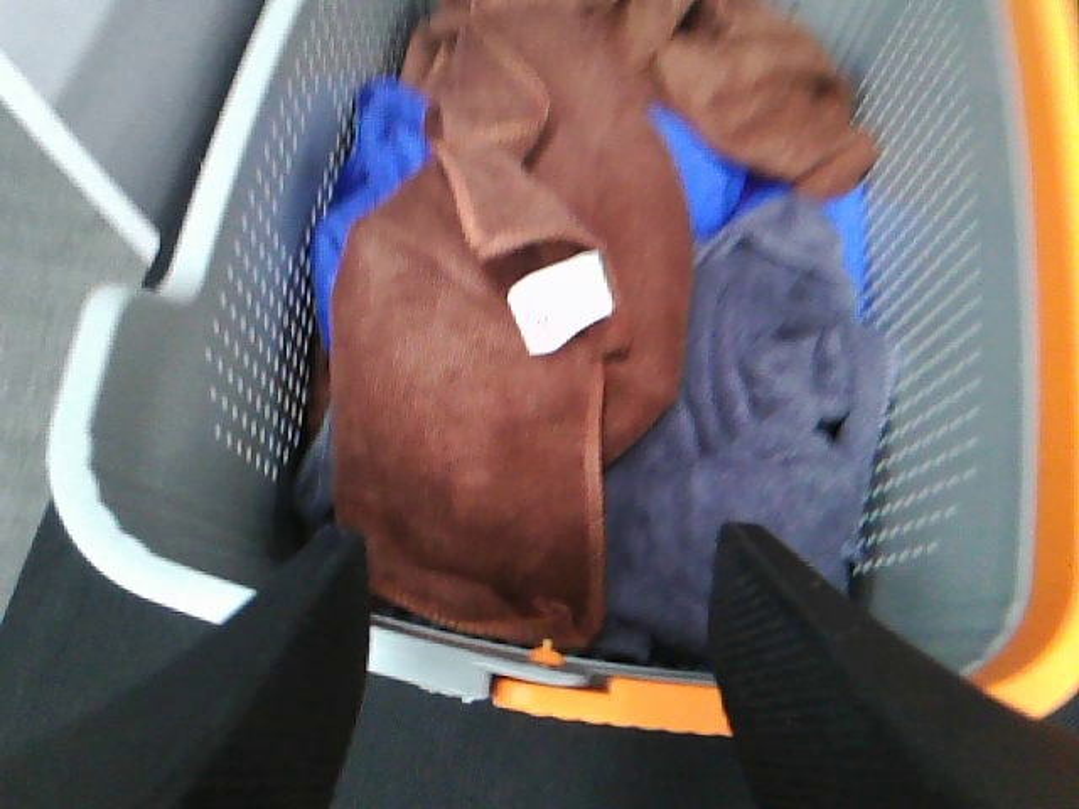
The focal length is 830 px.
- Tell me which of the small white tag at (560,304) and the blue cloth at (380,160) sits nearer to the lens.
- The small white tag is closer.
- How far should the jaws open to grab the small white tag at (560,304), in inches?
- That'd be about 1.4 in.
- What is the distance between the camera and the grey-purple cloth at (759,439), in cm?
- Approximately 31.9 cm.
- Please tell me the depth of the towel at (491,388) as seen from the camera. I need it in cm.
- It's roughly 30.2 cm from the lens.
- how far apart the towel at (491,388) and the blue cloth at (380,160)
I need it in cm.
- Just about 13.6 cm.
